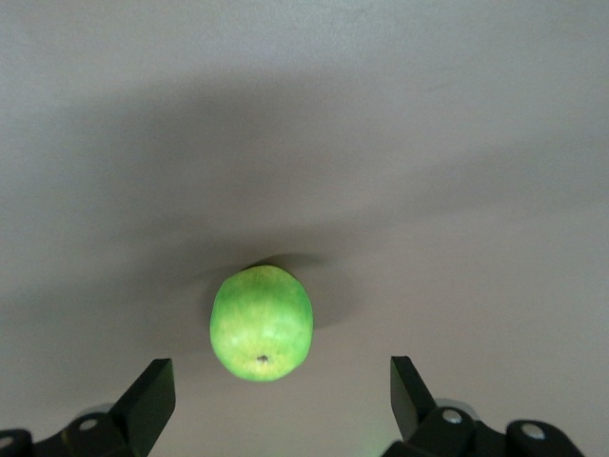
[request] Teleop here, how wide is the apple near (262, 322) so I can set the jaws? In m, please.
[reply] about 0.076 m
